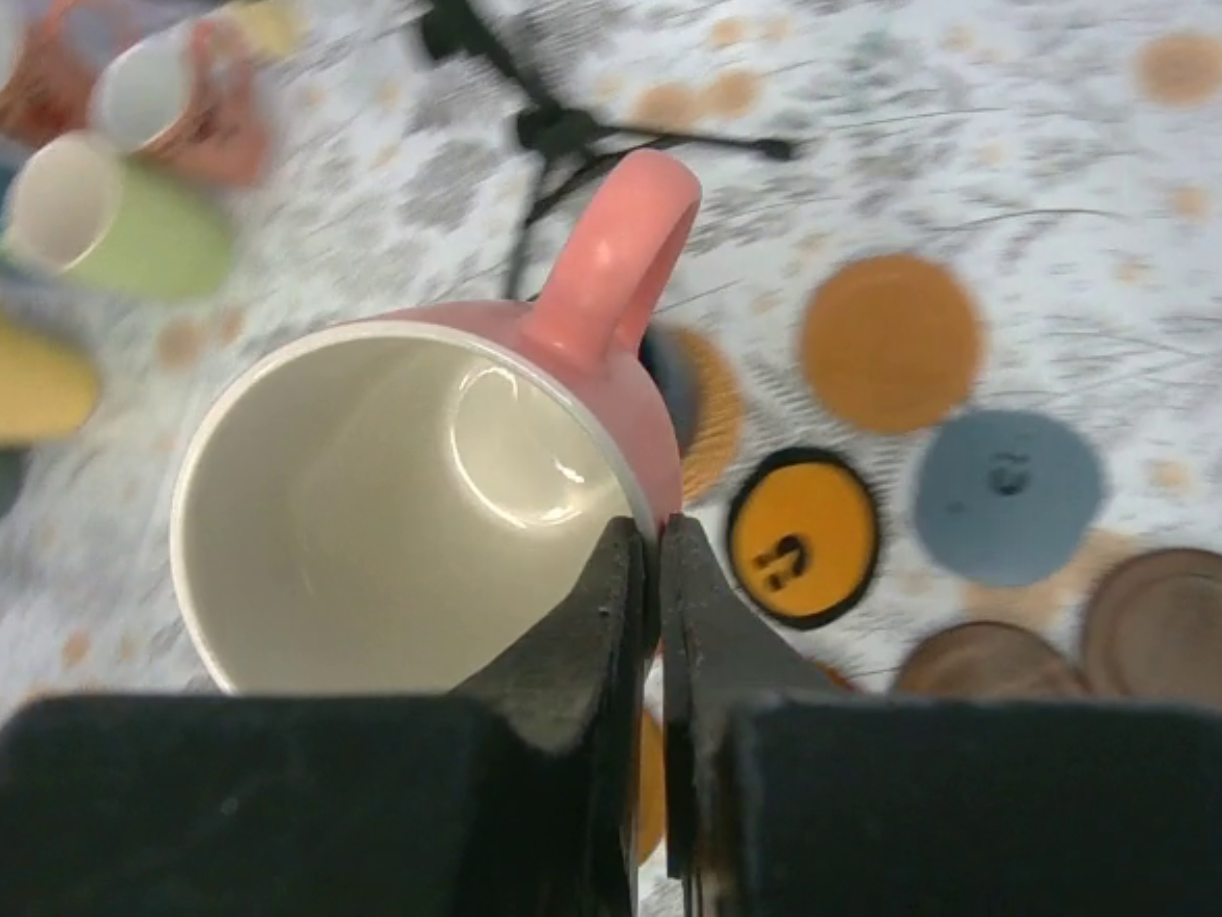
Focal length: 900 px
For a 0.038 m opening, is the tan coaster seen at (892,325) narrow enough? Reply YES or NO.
NO
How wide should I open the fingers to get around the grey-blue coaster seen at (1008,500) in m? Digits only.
0.079
